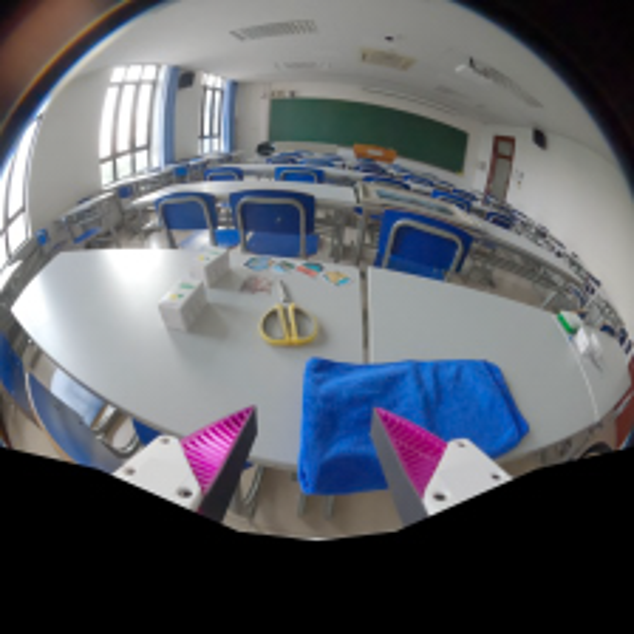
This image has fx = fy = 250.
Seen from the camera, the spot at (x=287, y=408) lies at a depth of 253 mm.
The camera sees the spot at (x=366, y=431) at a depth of 219 mm.
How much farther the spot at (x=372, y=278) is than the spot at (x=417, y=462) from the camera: 388 mm.
